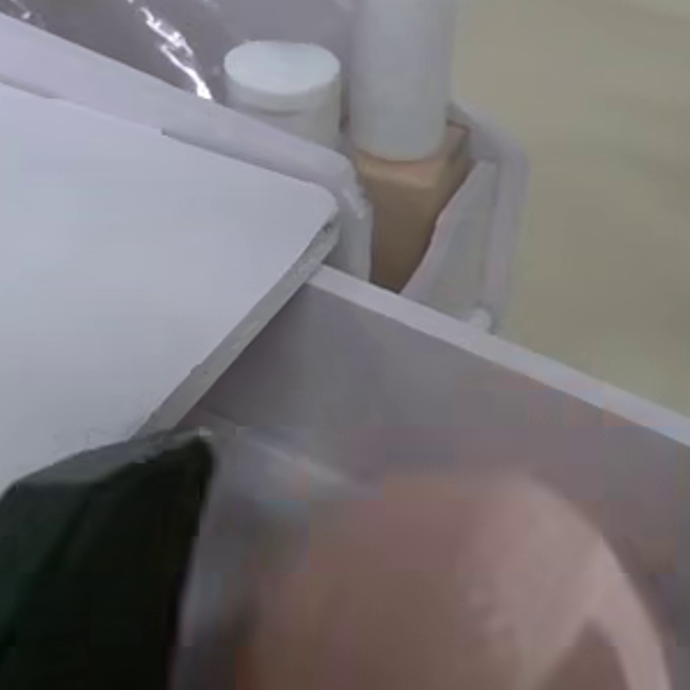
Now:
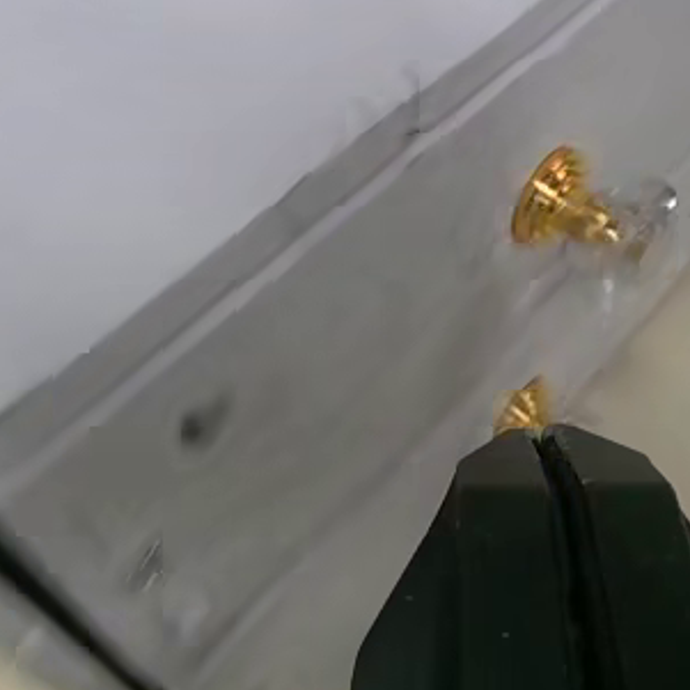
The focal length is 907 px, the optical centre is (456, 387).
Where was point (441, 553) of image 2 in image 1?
on the gripper
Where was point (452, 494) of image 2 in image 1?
on the gripper
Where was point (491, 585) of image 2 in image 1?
on the gripper
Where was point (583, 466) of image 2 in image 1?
on the gripper
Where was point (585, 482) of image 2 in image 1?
on the gripper
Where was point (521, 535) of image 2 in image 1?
on the gripper
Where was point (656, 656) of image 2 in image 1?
on the gripper
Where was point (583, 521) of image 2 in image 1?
on the gripper
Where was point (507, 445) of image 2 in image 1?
on the gripper
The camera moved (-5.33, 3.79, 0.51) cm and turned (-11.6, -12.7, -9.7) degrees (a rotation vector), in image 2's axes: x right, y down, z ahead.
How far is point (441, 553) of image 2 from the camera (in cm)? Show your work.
Same point in image 1: it moves with the camera, so can't triangulate
Estimated depth ~ 7.1 cm
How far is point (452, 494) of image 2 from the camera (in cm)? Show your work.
Same point in image 1: it moves with the camera, so can't triangulate
Estimated depth ~ 7.7 cm
